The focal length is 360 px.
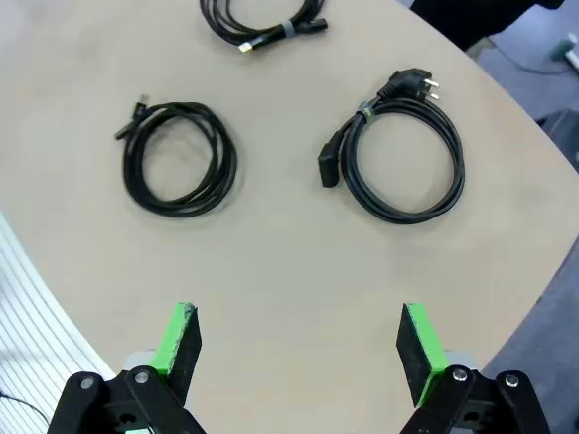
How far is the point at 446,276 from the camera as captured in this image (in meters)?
0.37

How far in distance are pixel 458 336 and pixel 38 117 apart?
2.097 ft

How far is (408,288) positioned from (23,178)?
54.1 centimetres

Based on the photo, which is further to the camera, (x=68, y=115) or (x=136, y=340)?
(x=68, y=115)

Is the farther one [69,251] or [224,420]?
[69,251]

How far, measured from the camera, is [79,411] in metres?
0.07

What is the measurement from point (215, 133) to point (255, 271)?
0.16 meters

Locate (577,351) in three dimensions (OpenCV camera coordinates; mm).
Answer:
(1283, 589, 1137)

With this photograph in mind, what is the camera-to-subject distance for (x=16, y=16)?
18.23 inches

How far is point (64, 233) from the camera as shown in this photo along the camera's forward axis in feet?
1.34

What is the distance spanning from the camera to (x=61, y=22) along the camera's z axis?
1.463ft

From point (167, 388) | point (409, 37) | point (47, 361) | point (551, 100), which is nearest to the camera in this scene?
point (167, 388)

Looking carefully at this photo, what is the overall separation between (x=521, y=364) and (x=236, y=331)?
1.37 m

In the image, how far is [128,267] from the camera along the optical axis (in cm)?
39.6

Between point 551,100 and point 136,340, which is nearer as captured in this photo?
point 136,340

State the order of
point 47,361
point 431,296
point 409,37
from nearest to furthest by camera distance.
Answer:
1. point 431,296
2. point 409,37
3. point 47,361

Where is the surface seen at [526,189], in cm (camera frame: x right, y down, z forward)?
(28.8, -3.5, 36.7)

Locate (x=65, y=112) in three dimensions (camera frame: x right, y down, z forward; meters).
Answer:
(-0.319, -0.150, 0.425)

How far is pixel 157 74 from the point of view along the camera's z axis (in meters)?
0.42

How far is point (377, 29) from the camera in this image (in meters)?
0.40

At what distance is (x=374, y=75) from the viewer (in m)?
0.39

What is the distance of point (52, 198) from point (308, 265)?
35.5 cm

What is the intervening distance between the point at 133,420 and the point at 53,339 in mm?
636
